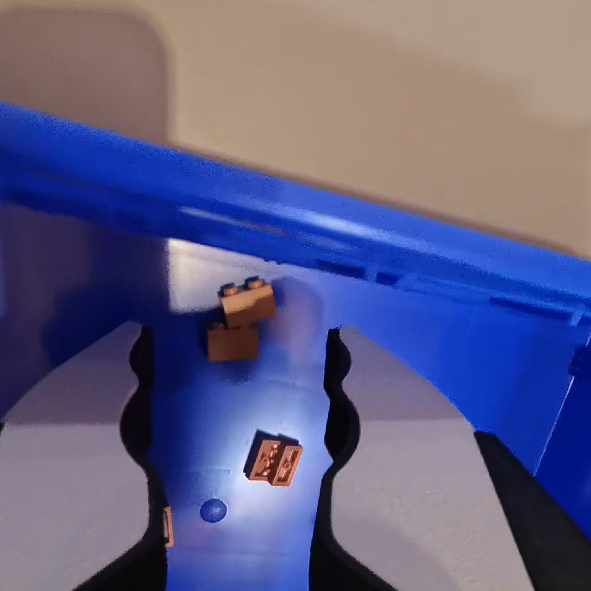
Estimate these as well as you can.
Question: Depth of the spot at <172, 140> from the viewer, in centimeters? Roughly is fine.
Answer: 16

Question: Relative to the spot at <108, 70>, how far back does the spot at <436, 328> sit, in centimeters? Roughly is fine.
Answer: 4

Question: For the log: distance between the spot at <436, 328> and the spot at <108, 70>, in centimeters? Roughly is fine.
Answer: 13

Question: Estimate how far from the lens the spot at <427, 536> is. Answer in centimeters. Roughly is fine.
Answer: 7

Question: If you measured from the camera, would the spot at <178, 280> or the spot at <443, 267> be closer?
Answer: spot at <443, 267>

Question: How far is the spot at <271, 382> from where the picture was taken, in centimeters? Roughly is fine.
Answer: 17

